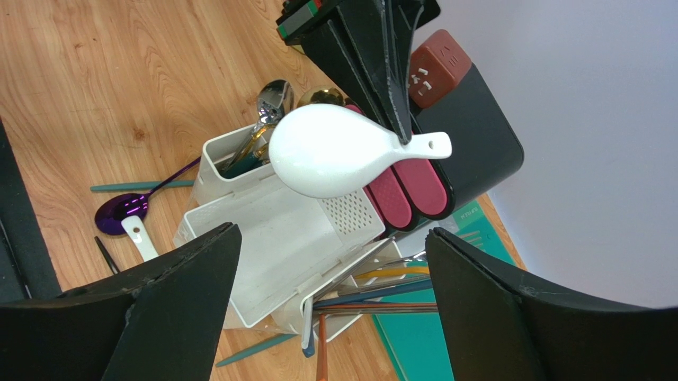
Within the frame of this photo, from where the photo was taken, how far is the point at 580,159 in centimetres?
58.7

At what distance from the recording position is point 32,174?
0.347 metres

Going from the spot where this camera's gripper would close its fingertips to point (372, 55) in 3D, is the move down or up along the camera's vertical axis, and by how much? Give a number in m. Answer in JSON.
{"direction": "up", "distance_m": 0.087}

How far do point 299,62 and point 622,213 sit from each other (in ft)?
1.981

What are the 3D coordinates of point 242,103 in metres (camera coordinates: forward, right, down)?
(0.501, -0.136, -0.126)

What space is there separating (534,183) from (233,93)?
0.571 m

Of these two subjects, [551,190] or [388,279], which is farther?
[551,190]

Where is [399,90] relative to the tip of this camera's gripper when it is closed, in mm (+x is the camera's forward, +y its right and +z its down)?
(46, 38, -74)

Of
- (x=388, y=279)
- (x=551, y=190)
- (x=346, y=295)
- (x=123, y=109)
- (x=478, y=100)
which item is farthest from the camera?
(x=551, y=190)

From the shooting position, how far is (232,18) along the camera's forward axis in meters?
0.546

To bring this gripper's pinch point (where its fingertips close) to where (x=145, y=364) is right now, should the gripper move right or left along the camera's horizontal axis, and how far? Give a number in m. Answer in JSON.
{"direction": "left", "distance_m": 0.042}

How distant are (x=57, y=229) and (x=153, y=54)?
0.255m

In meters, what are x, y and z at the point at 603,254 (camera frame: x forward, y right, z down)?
(0.607, 0.483, 0.117)

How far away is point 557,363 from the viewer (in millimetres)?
61

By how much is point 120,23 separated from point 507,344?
556 millimetres

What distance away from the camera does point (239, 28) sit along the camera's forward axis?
0.546 metres

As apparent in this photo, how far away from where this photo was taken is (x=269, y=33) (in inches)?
22.57

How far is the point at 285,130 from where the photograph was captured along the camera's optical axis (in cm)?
15.2

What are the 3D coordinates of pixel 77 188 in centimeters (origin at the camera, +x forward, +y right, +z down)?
(36.2, -27.6, -0.1)

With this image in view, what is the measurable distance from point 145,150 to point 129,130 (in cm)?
3.0

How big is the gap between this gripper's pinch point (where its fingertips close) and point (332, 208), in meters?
0.334

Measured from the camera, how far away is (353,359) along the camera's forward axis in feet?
1.477

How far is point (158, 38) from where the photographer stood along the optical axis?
0.469m

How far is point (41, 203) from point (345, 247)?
0.344m

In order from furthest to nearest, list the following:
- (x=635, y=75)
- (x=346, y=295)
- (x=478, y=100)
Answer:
(x=635, y=75) → (x=478, y=100) → (x=346, y=295)

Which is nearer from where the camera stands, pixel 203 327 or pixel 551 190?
pixel 203 327
